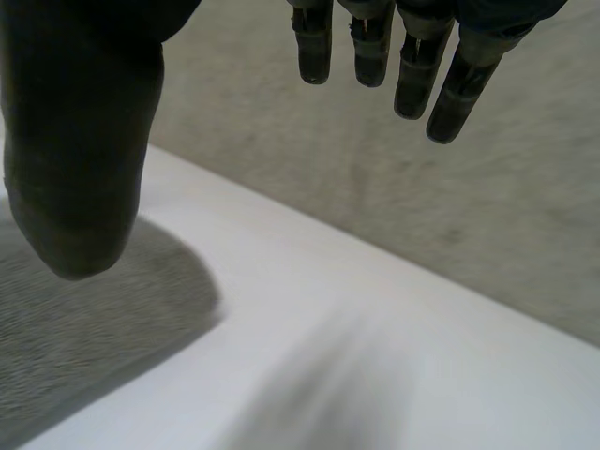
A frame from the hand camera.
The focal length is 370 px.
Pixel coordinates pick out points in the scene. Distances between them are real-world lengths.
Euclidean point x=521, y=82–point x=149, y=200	593mm
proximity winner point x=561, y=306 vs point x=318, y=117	point x=561, y=306
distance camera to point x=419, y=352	418mm
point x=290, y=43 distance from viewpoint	664mm
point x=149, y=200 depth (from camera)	621mm
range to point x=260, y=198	737mm
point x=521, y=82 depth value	510mm
